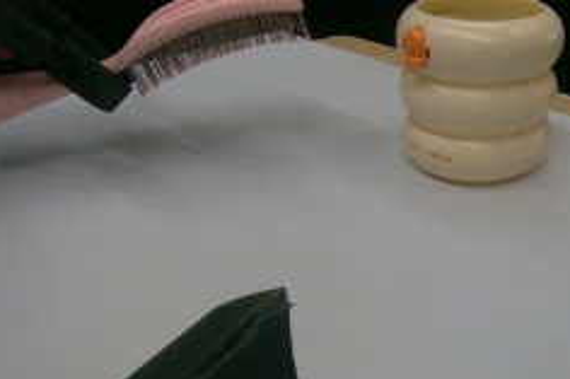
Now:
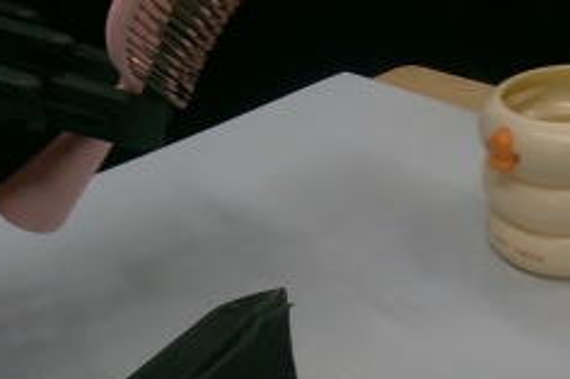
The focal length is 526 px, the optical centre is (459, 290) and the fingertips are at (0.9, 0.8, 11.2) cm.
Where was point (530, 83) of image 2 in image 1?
[442, 2]
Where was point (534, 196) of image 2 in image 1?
[444, 95]
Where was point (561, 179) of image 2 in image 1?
[468, 76]
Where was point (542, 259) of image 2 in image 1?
[451, 160]
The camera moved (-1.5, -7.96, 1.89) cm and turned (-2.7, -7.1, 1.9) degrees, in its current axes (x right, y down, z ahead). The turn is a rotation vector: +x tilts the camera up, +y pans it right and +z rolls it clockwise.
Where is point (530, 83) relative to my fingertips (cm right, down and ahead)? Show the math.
Match in image 1: (442, 2)
Lens distortion: small
With the camera's turn undone = (442, 2) rotated by (2.7, 7.1, -1.9) degrees = (497, -32)
Shift in y = -32 - 83 = -115 px
Pixels from centre = -32 - 290 = -322 px
Depth = (focal length * move down - pixels from centre * move ahead) / shift = (526 * (-7.96) - (-322) * 1.89) / (-115) = (-4186.96 - (-608.58)) / (-115) = -3578.38 / (-115) = 31.1 cm
Right of the camera = (x - centre x) * depth / focal length = (530 - 459) * 31.1 / 526 = 4.2 cm
Down from the camera = (y - centre y) * depth / focal length = (83 - 290) * 31.1 / 526 = -12.2 cm
From the fingertips = (right, down, depth) - fingertips = (4.2, -12.2, 31.1) - (0.9, 0.8, 11.2) = (3.3, -13.0, 19.9) cm
Between the fingers? no
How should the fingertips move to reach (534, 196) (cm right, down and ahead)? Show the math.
Match in image 1: (444, 95)
Lens distortion: small
With the camera's turn undone = (444, 95) rotated by (2.7, 7.1, -1.9) degrees = (503, 65)
Shift in y = 65 - 196 = -131 px
Pixels from centre = 65 - 290 = -225 px
Depth = (focal length * move down - pixels from centre * move ahead) / shift = (526 * (-7.96) - (-225) * 1.89) / (-131) = (-4186.96 - (-425.25)) / (-131) = -3761.71 / (-131) = 28.7 cm
Right of the camera = (x - centre x) * depth / focal length = (534 - 459) * 28.7 / 526 = 4.1 cm
Down from the camera = (y - centre y) * depth / focal length = (196 - 290) * 28.7 / 526 = -5.1 cm
From the fingertips = (right, down, depth) - fingertips = (4.1, -5.1, 28.7) - (0.9, 0.8, 11.2) = (3.2, -5.9, 17.5) cm
Between the fingers? no
